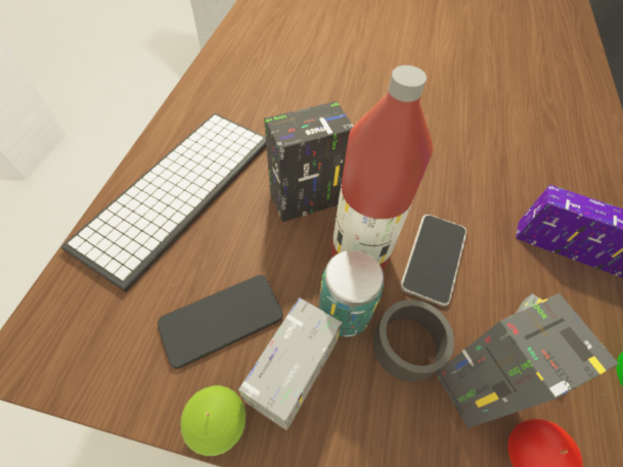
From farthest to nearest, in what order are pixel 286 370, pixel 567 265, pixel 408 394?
pixel 567 265
pixel 408 394
pixel 286 370

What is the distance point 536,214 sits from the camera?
0.569 metres

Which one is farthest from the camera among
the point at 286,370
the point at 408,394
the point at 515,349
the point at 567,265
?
the point at 567,265

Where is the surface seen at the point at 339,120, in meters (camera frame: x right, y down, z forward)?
(0.037, -0.153, 0.520)

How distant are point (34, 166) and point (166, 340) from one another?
136.2 centimetres

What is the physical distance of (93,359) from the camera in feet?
1.634

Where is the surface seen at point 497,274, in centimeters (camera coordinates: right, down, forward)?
(28.2, 6.2, 58.6)

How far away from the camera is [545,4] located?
1.044 meters

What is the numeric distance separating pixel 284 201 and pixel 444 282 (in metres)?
0.264

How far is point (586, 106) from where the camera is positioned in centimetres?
81.1

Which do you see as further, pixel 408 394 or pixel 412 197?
pixel 408 394

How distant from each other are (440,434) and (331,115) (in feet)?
1.392

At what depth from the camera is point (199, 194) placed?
628 mm

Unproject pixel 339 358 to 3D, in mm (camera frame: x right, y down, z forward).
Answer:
(36, 164, 510)

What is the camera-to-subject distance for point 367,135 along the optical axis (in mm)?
375

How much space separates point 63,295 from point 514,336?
0.563 metres

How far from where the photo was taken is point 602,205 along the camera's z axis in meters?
0.544

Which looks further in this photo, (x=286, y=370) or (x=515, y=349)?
(x=286, y=370)

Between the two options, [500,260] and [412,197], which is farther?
[500,260]

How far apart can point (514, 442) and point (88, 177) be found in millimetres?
1566

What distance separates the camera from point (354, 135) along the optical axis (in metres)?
0.393

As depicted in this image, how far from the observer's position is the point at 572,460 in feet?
1.310

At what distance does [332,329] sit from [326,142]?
0.240m
